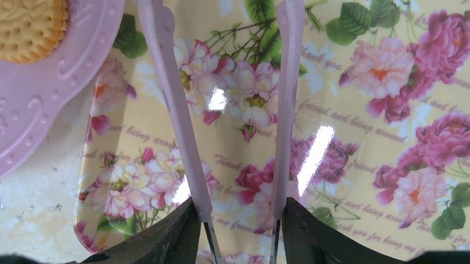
If a spotlight crossed the photo starting at the left edge, would it light the glossy floral tray at (x=412, y=173) before or after lighting the centre?
=> After
To tap the yellow biscuit-like cake at (x=17, y=28) on the edge nearest to the gripper, which edge should the gripper aim for, right or left as seen by the camera?
=> Right
